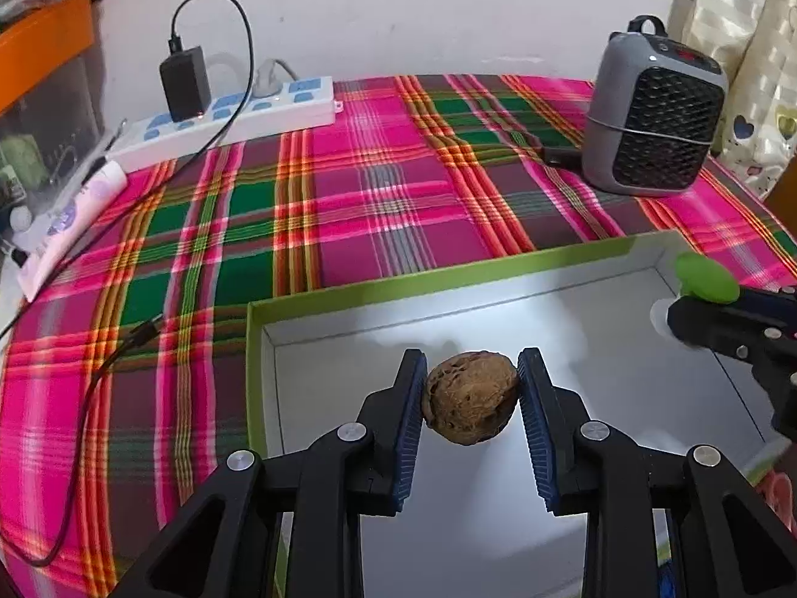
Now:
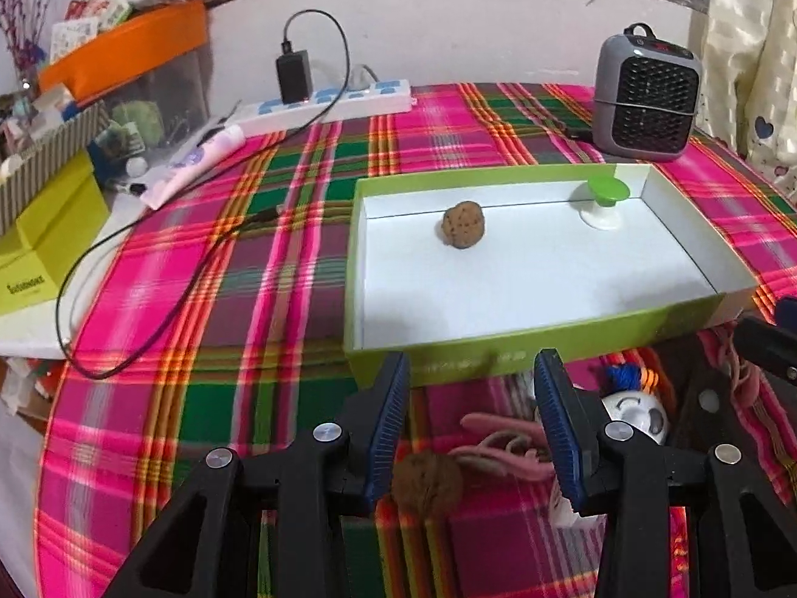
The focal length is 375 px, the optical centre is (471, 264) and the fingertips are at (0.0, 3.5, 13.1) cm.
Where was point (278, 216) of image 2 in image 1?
[157, 334]
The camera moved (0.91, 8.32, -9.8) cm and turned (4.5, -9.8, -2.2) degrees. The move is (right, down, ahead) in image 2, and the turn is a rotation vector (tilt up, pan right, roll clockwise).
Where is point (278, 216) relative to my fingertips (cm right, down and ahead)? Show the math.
Match in image 1: (157, 334)
Lens distortion: too large to triangulate
Estimated depth: about 27.2 cm
Right of the camera: about -15.6 cm
Down from the camera: about -3.9 cm
Offset = (right, down, depth) - fingertips = (-15.6, -3.9, 27.2) - (0.0, 3.5, 13.1) = (-15.6, -7.4, 14.1) cm
Would closing now pinch that exact spot? no
